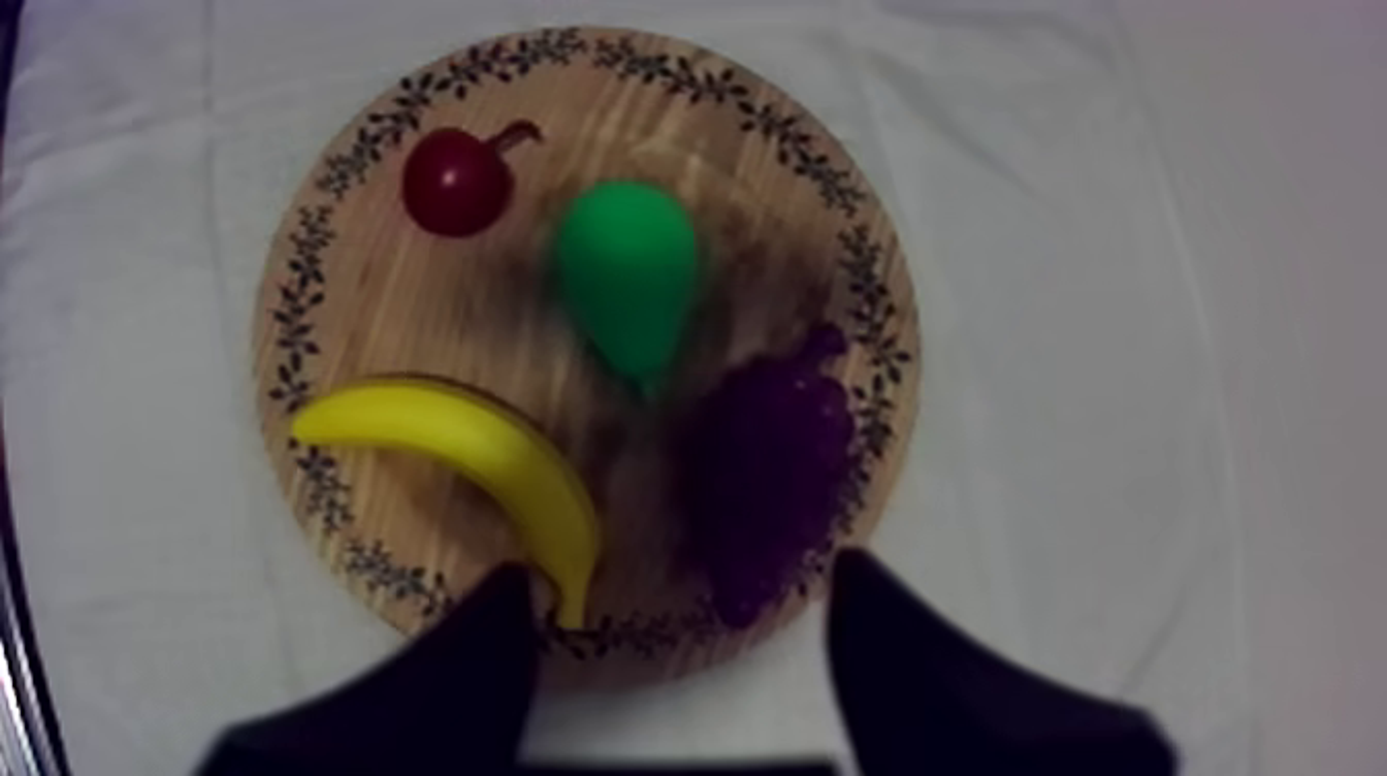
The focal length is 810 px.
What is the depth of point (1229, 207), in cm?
43.3
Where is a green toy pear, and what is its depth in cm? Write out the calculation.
Location: (626, 269)
Edges: (592, 346), (664, 190)
Span in pixels = sqrt((664 - 592)^2 + (346 - 190)^2) = 172 px
Physical span ≈ 7.1 cm
Distance = focal length * physical span / span in pixels = 810 * 7.1 / 172 = 33.4 cm
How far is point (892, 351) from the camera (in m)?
0.37
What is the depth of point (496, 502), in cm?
33.7
